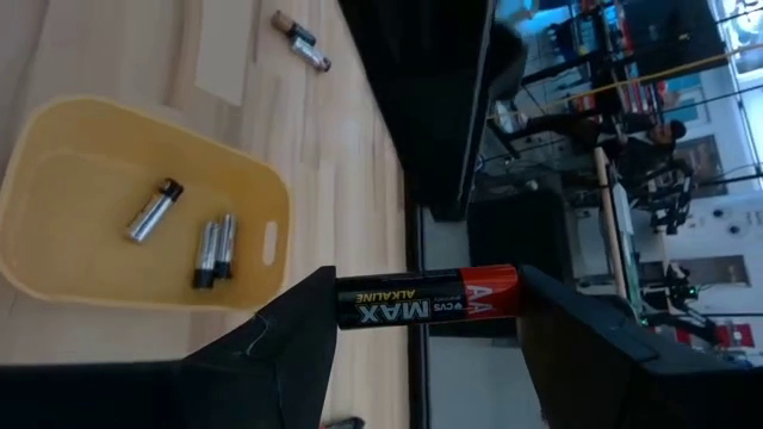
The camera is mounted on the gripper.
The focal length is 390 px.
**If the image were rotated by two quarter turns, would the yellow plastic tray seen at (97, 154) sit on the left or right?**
Right

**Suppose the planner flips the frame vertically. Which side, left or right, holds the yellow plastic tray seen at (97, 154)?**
Left

